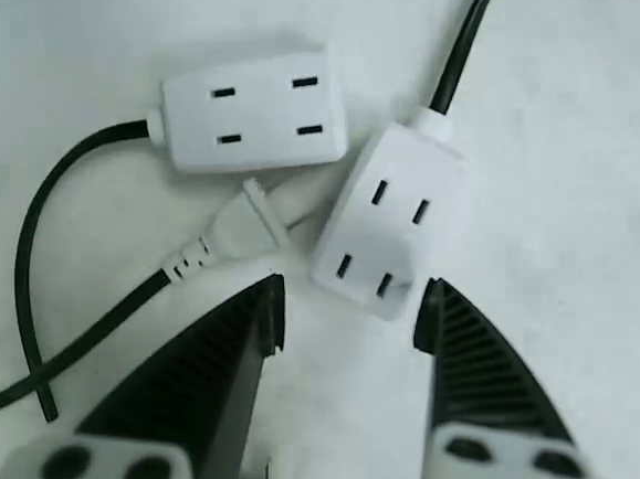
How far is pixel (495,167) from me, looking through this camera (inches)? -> I'd estimate 5.9 inches.
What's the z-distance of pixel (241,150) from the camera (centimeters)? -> That's 13.5 centimeters.
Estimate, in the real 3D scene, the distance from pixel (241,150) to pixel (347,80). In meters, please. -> Close to 0.040 meters.
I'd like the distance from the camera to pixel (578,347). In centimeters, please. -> The depth is 16.1 centimeters.
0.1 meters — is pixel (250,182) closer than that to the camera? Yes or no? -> no
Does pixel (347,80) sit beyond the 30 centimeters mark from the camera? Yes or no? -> no
